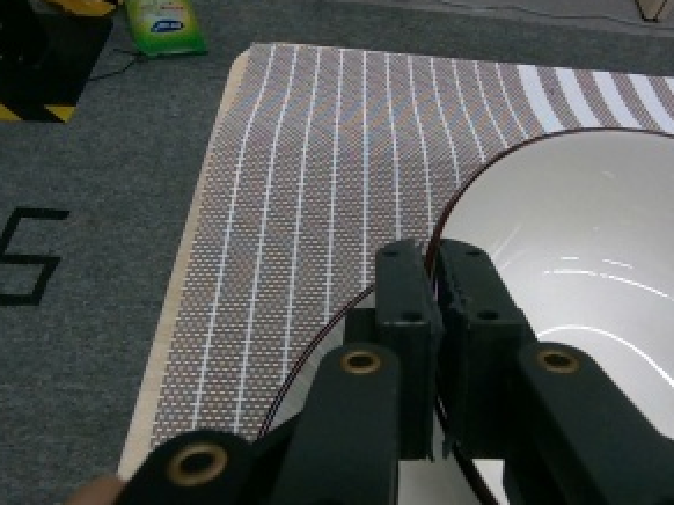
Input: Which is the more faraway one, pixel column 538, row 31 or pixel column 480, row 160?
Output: pixel column 538, row 31
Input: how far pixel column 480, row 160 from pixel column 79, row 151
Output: Best guess: 1.052 meters.
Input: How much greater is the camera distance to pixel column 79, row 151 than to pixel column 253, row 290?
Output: About 0.896 meters.
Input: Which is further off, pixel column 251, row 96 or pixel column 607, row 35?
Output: Pixel column 607, row 35 is further away.
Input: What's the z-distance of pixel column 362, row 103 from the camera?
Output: Roughly 0.247 meters from the viewpoint.
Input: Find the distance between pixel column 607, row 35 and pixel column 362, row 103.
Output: Around 1.466 meters, point to point.
